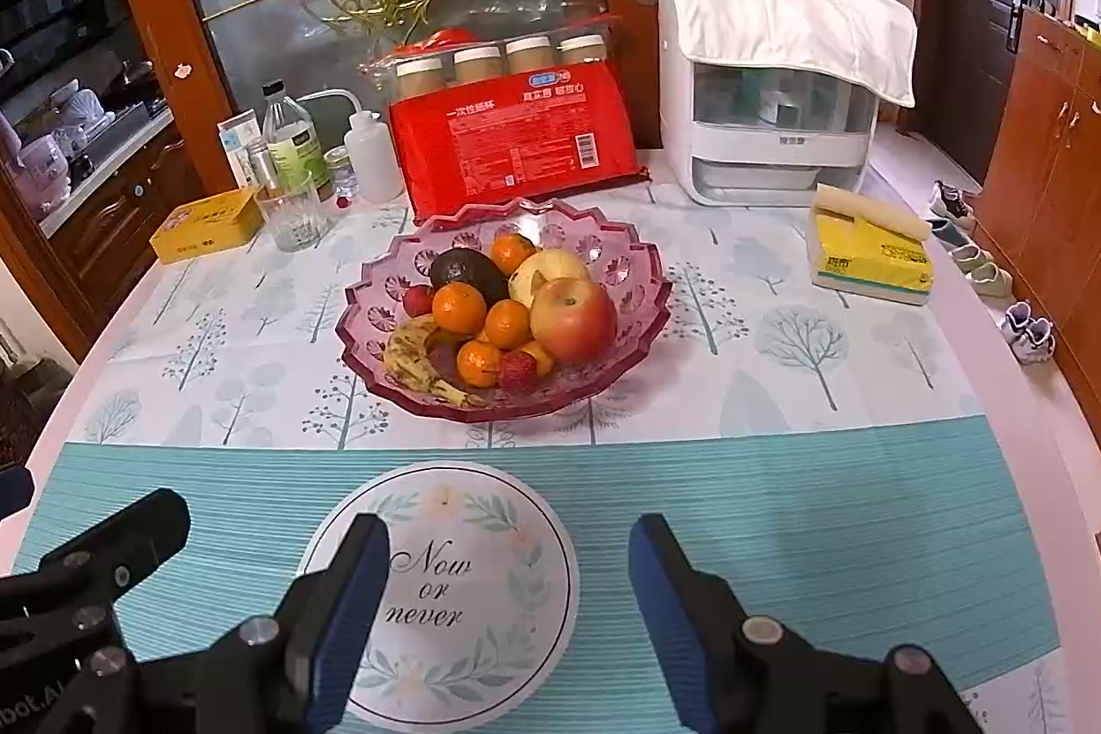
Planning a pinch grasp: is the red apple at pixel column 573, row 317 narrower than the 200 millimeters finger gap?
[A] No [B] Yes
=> [B]
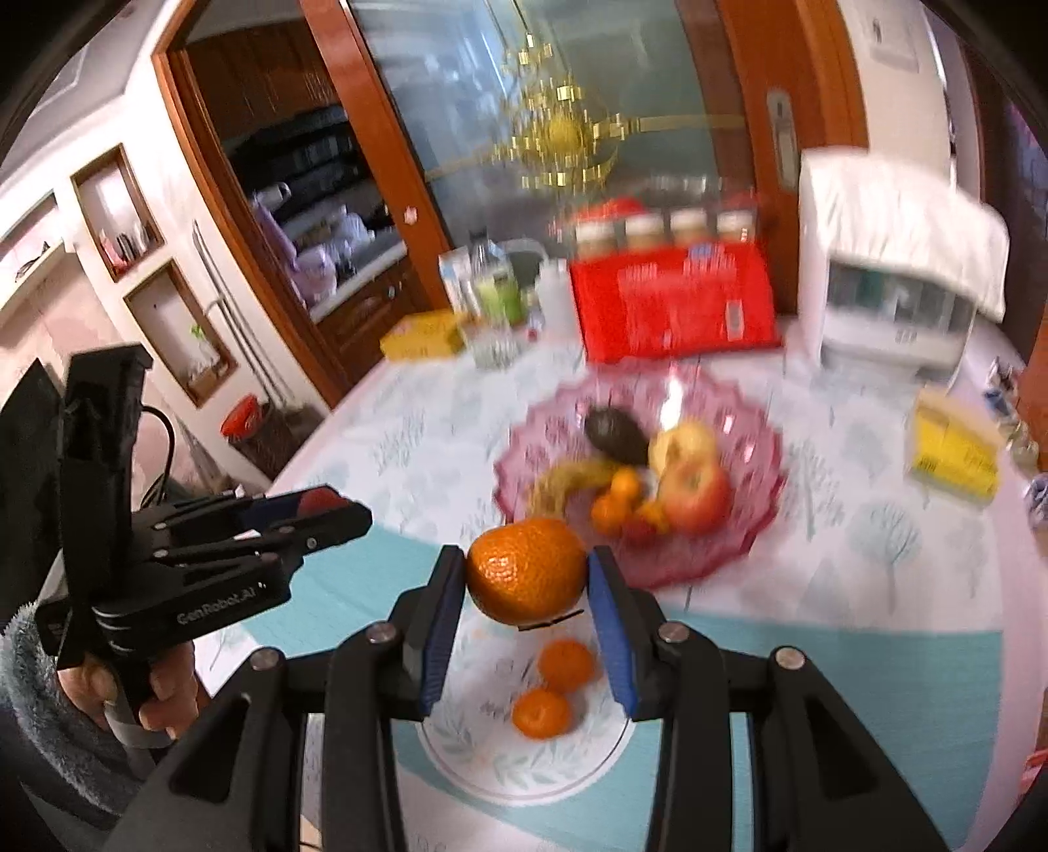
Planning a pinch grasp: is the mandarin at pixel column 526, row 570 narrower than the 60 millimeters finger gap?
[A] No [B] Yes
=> [B]
